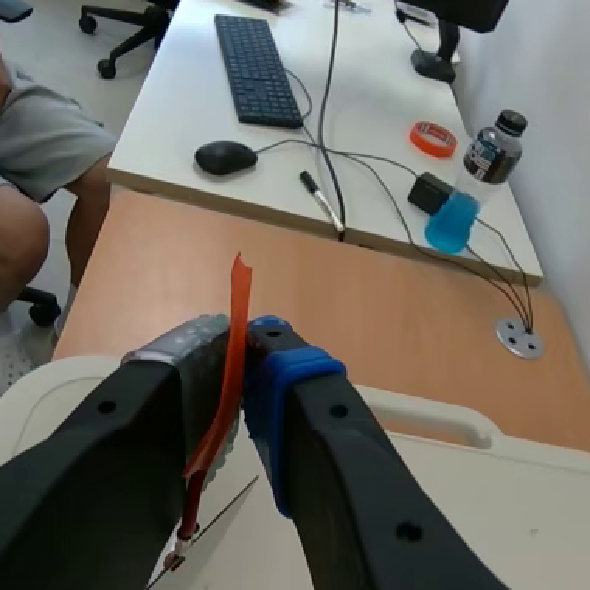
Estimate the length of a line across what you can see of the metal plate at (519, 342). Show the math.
True size: about 7.5 cm
Edge pixels: (497, 324), (543, 353)
Size in pixels = sqrt((543 - 497)^2 + (353 - 324)^2) = 54 px
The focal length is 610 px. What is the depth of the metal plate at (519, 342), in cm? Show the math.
Depth = focal length * true size / size in pixels = 610 * 7.5 / 54 = 84.7 cm
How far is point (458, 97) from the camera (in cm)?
145.4
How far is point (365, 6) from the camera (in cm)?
153.3
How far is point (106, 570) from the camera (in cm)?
8.3
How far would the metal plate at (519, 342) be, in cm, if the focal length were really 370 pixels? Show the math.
Depth = focal length * true size / size in pixels = 370 * 7.5 / 54 = 51.4 cm
